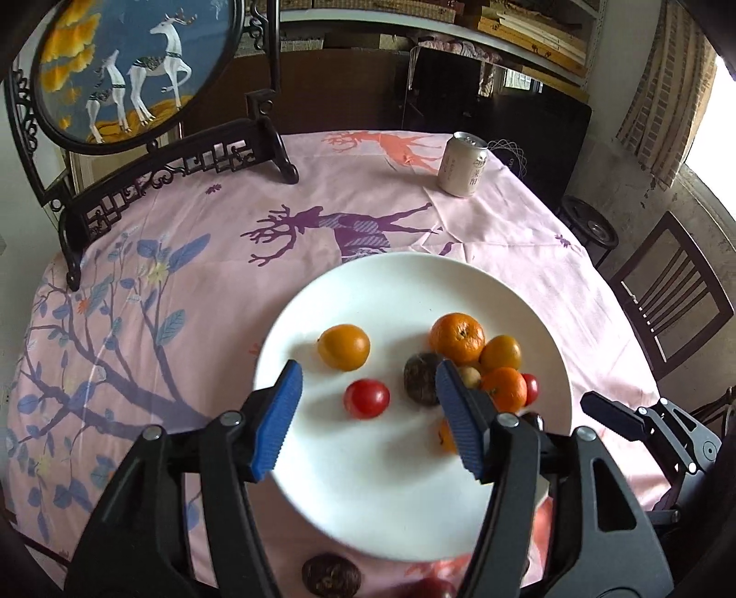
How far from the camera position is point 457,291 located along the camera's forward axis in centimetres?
26.3

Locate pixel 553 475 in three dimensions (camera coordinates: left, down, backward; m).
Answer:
(-0.058, 0.058, -0.060)

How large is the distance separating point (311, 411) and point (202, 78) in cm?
41.6

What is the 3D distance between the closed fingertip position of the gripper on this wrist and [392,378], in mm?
95

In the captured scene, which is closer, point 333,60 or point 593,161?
point 333,60

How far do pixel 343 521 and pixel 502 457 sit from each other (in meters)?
0.13

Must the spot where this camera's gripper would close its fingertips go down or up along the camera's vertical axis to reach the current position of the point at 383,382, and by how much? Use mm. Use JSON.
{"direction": "down", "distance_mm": 36}

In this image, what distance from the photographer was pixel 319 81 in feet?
2.62

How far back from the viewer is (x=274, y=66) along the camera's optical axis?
11.38 inches

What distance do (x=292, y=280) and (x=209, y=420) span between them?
5.93 inches

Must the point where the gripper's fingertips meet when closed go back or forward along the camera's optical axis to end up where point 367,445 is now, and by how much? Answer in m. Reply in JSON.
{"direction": "forward", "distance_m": 0.054}

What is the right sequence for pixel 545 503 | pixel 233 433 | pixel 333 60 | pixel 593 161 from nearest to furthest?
1. pixel 233 433
2. pixel 545 503
3. pixel 333 60
4. pixel 593 161

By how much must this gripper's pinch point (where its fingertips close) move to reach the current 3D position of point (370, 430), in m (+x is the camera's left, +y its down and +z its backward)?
(-0.002, 0.067, -0.060)

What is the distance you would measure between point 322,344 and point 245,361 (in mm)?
73

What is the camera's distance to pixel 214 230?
1.002 ft

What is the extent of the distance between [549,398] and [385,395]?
0.484ft

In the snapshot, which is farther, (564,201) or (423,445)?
(564,201)

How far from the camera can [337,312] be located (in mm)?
237

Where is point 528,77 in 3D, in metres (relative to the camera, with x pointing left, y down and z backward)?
(-0.666, -0.888, -0.774)

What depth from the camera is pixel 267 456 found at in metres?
0.07

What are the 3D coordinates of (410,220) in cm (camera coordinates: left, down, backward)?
(-5.3, -8.9, -34.4)

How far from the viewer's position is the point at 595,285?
30.4 centimetres

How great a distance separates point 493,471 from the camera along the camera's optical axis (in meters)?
0.06

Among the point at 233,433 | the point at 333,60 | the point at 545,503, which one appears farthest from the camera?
the point at 333,60

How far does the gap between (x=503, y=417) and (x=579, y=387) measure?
236 mm

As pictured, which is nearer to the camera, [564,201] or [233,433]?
[233,433]

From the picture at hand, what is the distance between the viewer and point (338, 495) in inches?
6.04
